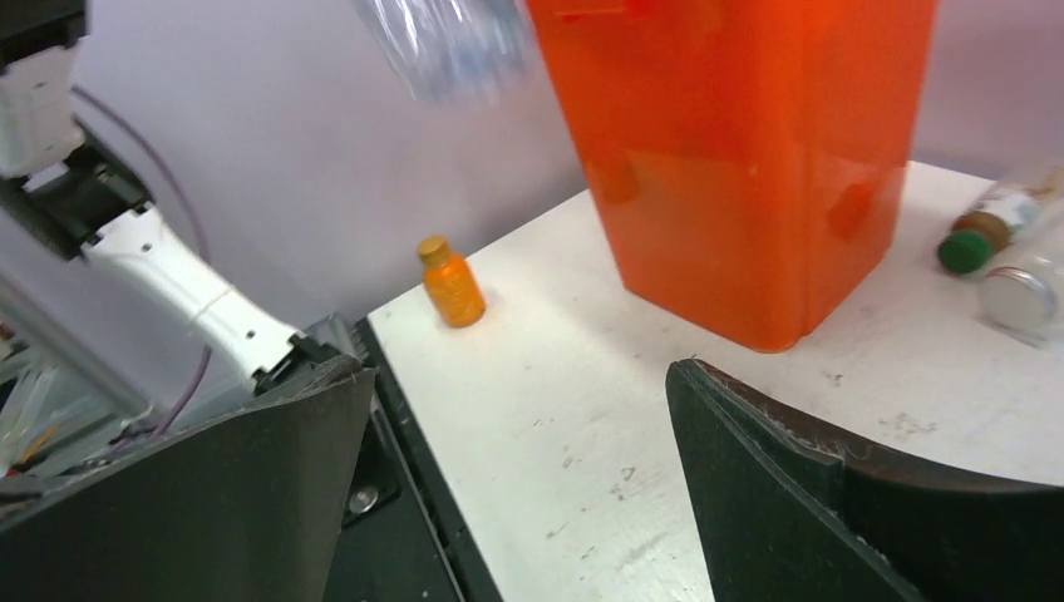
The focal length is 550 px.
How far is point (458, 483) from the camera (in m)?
0.539
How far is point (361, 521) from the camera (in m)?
0.537
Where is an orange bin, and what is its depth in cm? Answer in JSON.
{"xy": [740, 100], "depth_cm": 37.2}
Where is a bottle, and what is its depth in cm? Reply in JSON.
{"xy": [452, 289], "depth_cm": 69.0}
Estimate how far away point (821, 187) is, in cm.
43.6
